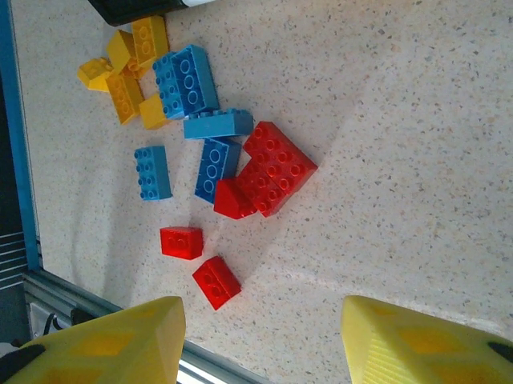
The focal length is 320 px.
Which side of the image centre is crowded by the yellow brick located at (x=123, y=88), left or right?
Left
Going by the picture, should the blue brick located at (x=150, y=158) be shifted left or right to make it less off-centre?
Right
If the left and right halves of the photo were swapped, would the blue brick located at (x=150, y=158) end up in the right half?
Yes
